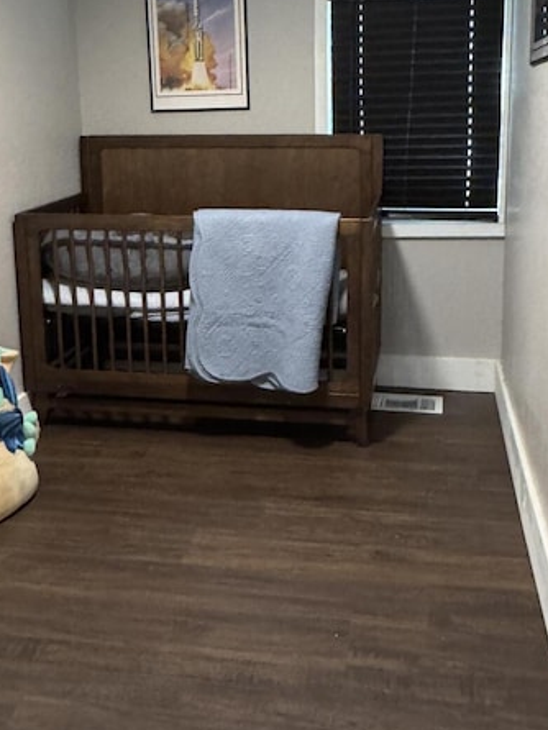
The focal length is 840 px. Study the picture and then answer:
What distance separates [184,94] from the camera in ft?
12.6

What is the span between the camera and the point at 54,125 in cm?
367

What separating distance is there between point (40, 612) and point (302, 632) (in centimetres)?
70

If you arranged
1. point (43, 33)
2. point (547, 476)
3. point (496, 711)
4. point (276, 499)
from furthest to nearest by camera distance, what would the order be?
point (43, 33) > point (276, 499) > point (547, 476) > point (496, 711)

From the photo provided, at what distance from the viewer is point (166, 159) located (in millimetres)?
3892

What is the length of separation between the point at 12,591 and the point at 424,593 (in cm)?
113

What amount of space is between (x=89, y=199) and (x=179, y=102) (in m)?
0.64

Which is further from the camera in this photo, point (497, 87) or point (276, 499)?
point (497, 87)

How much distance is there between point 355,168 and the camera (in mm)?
3748

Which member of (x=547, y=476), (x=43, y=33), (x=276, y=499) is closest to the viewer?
(x=547, y=476)

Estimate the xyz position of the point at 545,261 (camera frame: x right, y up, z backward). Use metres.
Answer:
(0.79, 0.30, -2.45)

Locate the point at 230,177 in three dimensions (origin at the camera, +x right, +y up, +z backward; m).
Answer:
(-0.20, 0.88, -3.87)

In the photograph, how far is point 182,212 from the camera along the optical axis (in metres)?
3.91

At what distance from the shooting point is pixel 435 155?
12.3 feet

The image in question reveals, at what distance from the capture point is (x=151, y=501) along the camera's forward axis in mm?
2926

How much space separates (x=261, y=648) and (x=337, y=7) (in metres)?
2.74

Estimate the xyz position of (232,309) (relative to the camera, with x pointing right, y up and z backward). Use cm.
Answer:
(-16, 22, -320)

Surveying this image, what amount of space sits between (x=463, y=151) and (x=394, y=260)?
0.57 metres

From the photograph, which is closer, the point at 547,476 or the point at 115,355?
the point at 547,476

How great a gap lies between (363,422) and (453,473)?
15.7 inches

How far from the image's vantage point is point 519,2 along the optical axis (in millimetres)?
3211

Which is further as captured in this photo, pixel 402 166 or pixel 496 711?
pixel 402 166

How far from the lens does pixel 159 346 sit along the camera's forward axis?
11.6ft
